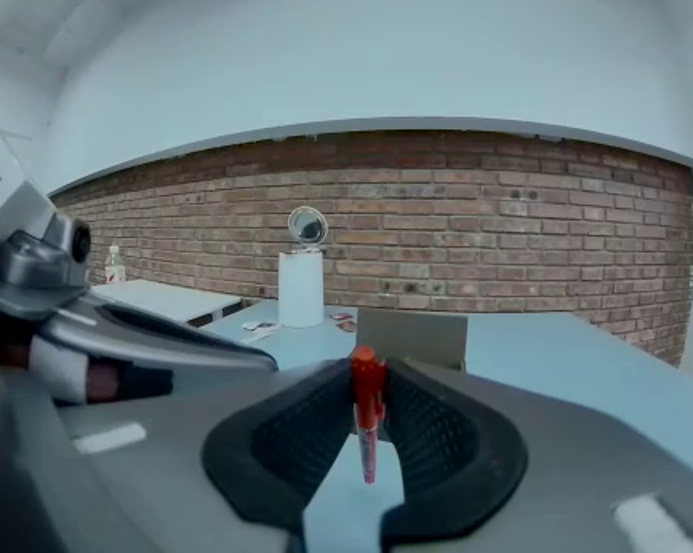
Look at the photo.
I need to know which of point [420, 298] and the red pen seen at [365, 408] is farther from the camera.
Point [420, 298].
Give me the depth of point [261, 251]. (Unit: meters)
0.960 meters.
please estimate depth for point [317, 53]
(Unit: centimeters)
About 65.5 centimeters from the camera.
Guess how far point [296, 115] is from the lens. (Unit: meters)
I'd say 0.714 meters.
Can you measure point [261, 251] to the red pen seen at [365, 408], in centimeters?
It's about 93.4 centimeters.
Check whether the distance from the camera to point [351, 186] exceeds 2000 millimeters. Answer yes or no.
No.
